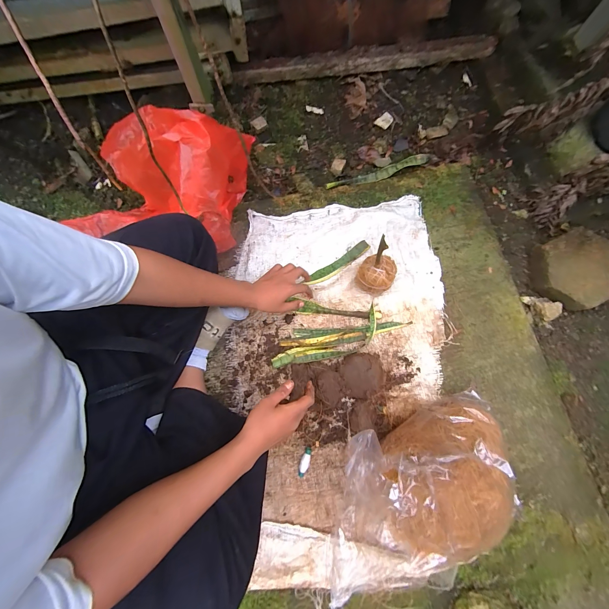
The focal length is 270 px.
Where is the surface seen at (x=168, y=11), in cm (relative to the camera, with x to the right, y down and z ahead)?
(-25.2, -54.5, 50.4)

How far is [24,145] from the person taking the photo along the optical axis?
2.561 feet

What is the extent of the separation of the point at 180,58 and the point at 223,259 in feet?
1.46

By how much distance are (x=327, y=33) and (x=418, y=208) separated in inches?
21.91

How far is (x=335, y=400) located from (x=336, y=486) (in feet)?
0.63

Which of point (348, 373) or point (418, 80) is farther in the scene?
point (418, 80)

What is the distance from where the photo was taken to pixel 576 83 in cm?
67.2

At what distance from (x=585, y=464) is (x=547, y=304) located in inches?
14.78

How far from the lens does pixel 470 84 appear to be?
89.5cm

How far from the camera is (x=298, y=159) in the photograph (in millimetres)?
800

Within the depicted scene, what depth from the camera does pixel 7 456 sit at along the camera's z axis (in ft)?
0.80

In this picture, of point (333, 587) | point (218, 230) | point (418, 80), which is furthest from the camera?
point (418, 80)

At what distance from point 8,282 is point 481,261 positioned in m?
0.88

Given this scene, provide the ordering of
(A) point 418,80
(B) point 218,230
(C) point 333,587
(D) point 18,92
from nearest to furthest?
(C) point 333,587
(B) point 218,230
(D) point 18,92
(A) point 418,80

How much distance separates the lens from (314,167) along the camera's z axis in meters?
0.79

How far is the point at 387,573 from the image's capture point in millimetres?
474

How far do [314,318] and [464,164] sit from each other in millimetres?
645

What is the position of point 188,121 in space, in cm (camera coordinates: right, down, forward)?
(-22.3, -35.1, 52.2)

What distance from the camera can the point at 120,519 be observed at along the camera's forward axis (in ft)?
1.08

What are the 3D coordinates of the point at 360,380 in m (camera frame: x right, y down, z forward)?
(0.125, 0.169, 0.606)

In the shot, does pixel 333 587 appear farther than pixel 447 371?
No

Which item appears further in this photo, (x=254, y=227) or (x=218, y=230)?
(x=254, y=227)

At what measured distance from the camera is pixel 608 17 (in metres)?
0.74
